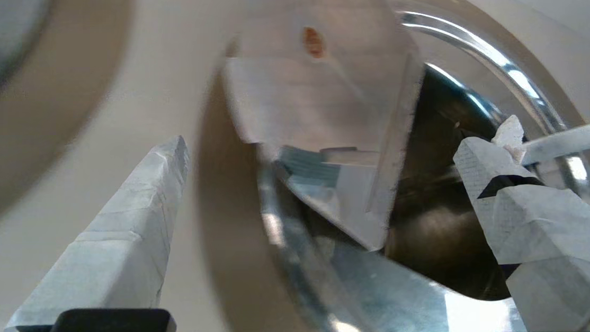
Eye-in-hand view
In this image, the depth of the surface at <579, 180> is roughly 24.1 centimeters.
The distance between the lens and the surface at <100, 160> is 14.3 centimeters.
From where the picture was taken, the surface at <182, 41> is about 16.8 centimeters away.
The scene depth at the surface at <41, 26> is 14.6 centimeters.
The distance from the camera to the surface at <243, 223> comes out to 15.9 centimeters.
